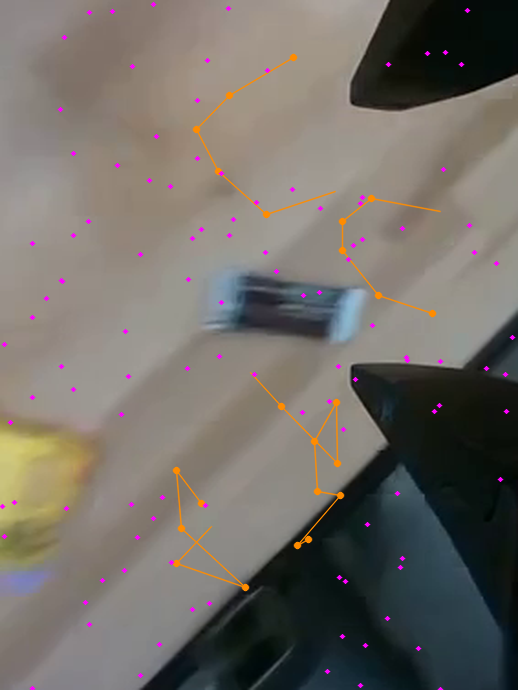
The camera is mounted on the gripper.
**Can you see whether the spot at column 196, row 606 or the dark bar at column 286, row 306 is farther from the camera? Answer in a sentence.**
It would be the spot at column 196, row 606.

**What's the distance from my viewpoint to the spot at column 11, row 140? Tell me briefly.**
About 233 mm from the camera.

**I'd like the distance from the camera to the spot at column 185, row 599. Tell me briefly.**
Roughly 355 mm.

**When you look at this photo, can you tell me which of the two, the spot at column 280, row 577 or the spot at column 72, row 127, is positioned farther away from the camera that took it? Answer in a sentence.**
The farther one is the spot at column 280, row 577.

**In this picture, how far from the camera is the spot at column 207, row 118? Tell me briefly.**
Roughly 255 mm.

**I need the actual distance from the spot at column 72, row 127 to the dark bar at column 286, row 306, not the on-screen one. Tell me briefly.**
Straight line: 130 mm.

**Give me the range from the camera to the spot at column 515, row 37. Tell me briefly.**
77 mm, roughly.

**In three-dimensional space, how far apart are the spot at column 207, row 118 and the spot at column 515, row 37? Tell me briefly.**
Around 197 mm.

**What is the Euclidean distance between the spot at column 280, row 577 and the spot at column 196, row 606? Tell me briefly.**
50 mm

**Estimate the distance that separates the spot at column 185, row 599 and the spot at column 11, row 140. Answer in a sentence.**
I get 261 mm.

